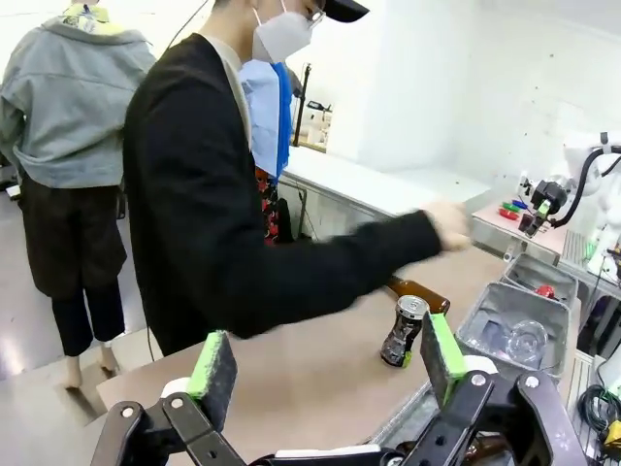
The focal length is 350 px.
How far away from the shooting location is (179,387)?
0.100m

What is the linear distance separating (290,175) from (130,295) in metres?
1.179

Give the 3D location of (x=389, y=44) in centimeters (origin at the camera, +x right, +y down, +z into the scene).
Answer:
(47.7, -121.2, 194.3)

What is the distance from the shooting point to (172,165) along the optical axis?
42.6 cm

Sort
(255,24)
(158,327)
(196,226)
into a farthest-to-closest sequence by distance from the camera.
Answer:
(158,327) > (255,24) > (196,226)

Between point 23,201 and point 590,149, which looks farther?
point 23,201

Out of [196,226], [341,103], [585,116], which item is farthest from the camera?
[585,116]

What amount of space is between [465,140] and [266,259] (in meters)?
3.321

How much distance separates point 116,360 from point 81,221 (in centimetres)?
80.1

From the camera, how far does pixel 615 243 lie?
1.412m

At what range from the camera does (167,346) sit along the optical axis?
0.666 m

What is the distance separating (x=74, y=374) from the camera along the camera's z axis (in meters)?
1.171

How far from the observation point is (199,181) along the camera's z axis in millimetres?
430

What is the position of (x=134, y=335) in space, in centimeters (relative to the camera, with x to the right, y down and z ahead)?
(-92.2, 50.2, 161.0)

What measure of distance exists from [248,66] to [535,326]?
1.340m

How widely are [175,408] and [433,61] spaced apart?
9.493 ft

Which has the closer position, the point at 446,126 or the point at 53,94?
the point at 53,94

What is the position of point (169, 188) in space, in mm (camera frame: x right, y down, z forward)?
(-185, -63, 425)

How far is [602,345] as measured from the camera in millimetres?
1677

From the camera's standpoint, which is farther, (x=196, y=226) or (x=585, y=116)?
(x=585, y=116)

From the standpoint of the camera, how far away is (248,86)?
134.0cm

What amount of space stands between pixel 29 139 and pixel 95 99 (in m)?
0.238

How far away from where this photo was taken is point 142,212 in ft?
1.694
